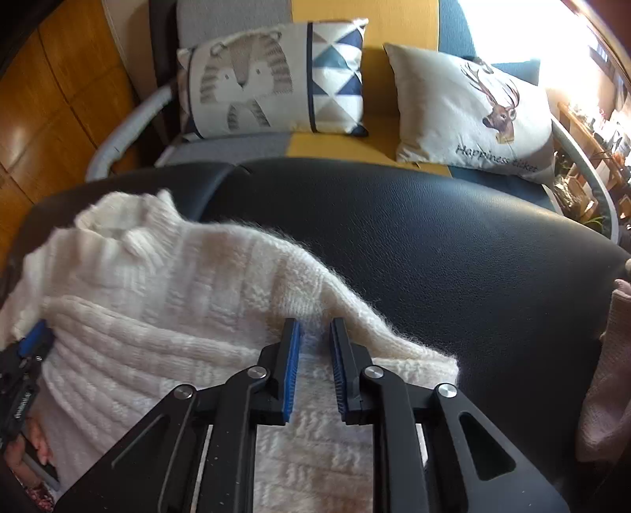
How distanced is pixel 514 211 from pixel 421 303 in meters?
0.149

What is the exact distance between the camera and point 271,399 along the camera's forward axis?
6.7 centimetres

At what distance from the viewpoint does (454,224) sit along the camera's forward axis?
16.2cm

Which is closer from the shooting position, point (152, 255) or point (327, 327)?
point (327, 327)

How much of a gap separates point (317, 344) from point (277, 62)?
1.883 ft

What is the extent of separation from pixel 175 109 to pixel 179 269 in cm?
76.1

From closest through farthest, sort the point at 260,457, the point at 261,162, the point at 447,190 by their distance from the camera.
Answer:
the point at 260,457
the point at 447,190
the point at 261,162

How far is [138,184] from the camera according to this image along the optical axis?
229 mm

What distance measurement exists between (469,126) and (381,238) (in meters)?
0.458

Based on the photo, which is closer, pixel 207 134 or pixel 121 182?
pixel 121 182

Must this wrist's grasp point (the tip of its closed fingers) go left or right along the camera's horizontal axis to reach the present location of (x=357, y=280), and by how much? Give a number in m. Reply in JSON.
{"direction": "right", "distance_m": 0.027}

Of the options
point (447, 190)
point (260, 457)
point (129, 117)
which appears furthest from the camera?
point (129, 117)

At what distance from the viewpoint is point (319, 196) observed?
0.183m

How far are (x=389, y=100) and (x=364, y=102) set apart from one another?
6.4cm

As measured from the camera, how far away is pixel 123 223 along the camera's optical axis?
17.7 centimetres

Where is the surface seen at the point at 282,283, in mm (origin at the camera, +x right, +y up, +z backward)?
(-15, -11, -127)

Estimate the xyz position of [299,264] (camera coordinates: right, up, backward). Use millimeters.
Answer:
(-6, -1, -129)

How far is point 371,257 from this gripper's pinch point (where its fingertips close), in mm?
60

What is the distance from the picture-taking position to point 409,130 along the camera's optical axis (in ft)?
1.440

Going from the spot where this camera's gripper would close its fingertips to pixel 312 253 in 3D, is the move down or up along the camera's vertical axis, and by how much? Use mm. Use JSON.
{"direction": "up", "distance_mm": 43}

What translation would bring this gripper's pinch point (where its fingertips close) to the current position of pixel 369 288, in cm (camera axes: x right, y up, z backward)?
(3.4, 2.1, -1.4)

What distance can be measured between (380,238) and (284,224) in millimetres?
69

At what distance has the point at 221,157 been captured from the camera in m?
0.523

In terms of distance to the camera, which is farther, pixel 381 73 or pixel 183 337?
pixel 381 73

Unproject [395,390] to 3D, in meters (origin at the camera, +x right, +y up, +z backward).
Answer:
(0.026, -0.040, -0.065)

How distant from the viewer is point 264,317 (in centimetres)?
12.3

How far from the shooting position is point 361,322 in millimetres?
112
